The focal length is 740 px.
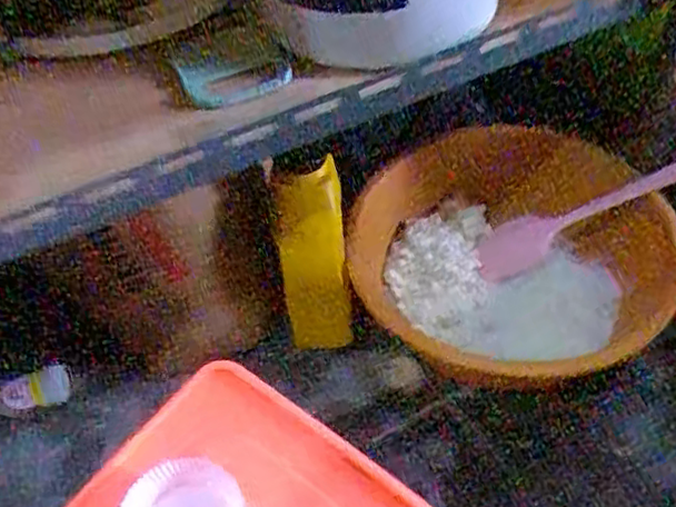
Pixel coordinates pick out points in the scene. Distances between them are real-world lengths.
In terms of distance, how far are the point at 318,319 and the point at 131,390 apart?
0.632 feet

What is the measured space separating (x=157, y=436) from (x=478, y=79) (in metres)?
0.37

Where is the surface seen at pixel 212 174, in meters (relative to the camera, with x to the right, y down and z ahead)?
(-0.090, -0.057, 0.528)

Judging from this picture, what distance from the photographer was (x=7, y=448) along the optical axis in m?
0.70

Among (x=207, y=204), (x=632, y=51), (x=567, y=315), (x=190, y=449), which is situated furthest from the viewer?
(x=567, y=315)

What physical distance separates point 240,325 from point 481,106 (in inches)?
11.54

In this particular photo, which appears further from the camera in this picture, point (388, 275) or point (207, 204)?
point (388, 275)

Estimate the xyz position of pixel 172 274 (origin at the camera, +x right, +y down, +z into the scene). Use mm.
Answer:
(-138, 17, 614)

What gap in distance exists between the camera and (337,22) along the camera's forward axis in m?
0.54

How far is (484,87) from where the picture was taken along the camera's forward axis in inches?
24.04

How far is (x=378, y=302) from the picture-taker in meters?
0.70

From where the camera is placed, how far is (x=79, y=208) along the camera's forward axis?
490 mm

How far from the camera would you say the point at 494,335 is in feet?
2.31

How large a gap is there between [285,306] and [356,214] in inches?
4.36

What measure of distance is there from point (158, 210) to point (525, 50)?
0.31 m

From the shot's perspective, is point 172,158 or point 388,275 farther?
point 388,275

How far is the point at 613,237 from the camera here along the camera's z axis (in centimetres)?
67.4

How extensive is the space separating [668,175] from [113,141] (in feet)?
1.60

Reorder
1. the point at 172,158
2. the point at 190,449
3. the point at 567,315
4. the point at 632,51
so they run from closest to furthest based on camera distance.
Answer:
1. the point at 190,449
2. the point at 172,158
3. the point at 632,51
4. the point at 567,315

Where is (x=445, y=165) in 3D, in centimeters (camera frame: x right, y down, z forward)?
(9.9, -8.2, 68.5)

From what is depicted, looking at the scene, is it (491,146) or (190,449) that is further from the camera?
(491,146)

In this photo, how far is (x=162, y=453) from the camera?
440 mm

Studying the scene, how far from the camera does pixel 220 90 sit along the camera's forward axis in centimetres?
59.8
